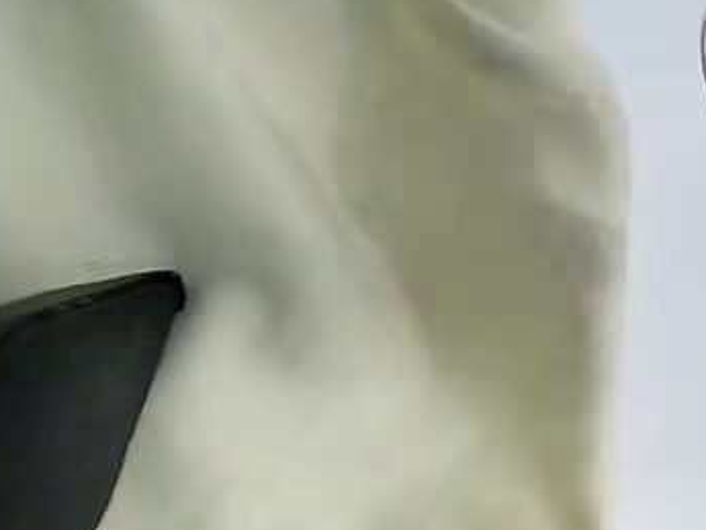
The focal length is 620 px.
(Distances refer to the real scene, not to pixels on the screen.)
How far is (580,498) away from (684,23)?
187mm

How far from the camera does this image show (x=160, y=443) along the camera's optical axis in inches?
3.87

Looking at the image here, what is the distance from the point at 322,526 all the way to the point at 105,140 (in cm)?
7.0

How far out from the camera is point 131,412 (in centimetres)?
8.7

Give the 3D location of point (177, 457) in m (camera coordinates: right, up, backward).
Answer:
(-0.025, -0.028, -0.099)

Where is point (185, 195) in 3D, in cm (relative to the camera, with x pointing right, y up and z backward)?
(-2.5, 1.1, -10.1)

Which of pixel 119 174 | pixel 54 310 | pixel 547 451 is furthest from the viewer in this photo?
pixel 547 451

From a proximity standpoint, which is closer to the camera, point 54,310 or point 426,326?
point 54,310

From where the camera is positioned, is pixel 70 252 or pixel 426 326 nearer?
pixel 70 252

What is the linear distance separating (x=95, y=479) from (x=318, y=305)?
0.04 metres

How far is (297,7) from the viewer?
0.11 meters

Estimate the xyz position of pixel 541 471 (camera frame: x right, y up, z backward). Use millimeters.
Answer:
(41, -46, -133)

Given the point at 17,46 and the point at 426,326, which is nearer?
the point at 17,46

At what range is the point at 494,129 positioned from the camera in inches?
4.99

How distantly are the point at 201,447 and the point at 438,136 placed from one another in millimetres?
70

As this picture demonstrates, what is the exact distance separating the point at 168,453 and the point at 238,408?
0.037 ft

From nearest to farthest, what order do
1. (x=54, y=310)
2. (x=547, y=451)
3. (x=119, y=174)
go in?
(x=54, y=310) → (x=119, y=174) → (x=547, y=451)

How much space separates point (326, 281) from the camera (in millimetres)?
110

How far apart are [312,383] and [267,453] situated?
1.3 centimetres

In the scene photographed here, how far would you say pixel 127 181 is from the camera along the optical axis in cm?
9.8

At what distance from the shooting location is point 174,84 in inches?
3.90

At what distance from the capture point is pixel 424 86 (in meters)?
0.12

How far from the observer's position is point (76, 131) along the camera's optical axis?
95 mm
